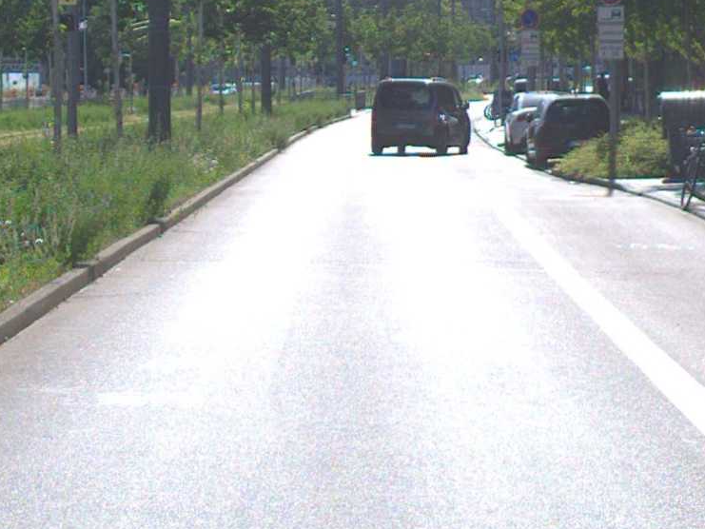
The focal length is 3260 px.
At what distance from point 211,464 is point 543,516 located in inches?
75.6

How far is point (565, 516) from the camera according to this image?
12070 mm

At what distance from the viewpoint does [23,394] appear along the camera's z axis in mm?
16349

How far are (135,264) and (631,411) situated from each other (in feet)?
37.9

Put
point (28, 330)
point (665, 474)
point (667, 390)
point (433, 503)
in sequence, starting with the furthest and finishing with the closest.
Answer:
point (28, 330)
point (667, 390)
point (665, 474)
point (433, 503)

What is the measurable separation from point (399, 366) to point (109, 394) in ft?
8.46

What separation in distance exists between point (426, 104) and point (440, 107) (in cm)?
48

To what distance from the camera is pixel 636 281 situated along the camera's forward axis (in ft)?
89.9

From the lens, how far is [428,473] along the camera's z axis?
1331cm

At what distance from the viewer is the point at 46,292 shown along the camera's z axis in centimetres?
2191

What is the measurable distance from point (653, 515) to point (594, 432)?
9.49 feet

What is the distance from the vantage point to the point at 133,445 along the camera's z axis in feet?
46.5

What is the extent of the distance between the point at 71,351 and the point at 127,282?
6.51m

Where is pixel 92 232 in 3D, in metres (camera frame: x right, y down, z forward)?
(-2.08, -0.25, 26.07)

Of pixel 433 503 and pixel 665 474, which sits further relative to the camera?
pixel 665 474

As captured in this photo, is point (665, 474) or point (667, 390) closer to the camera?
point (665, 474)

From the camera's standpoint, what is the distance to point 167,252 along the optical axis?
96.5 feet

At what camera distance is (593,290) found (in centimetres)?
2600

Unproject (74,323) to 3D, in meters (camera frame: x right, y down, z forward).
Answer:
(-1.79, 0.38, 21.13)

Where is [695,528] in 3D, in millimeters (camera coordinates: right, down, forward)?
(1235, 943, 11765)

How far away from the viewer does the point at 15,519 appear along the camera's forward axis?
11.7 m

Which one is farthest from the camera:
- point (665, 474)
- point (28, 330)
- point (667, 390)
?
point (28, 330)

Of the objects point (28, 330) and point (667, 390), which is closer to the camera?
point (667, 390)
